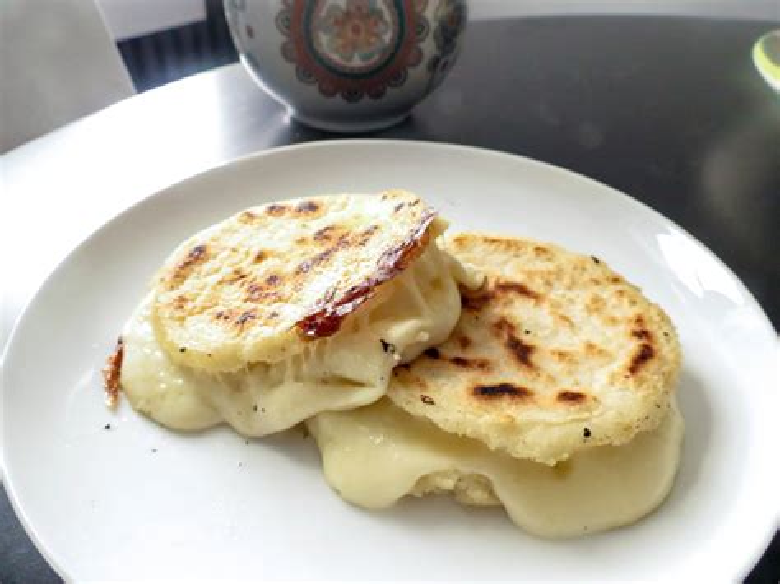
I want to know how far the arepa located at (x=290, y=313) is from the camera. I need it in inches.

15.1in

I want to know how far the cheese arepa sandwich located at (x=525, y=398) is from the camera. I need it in inches.

14.6in

I want to know how far the point at (x=565, y=270) is from the camera. I need it in inches.

16.8in

I want to know how far the point at (x=277, y=249) is from the camera. I need it in inches.

16.6in

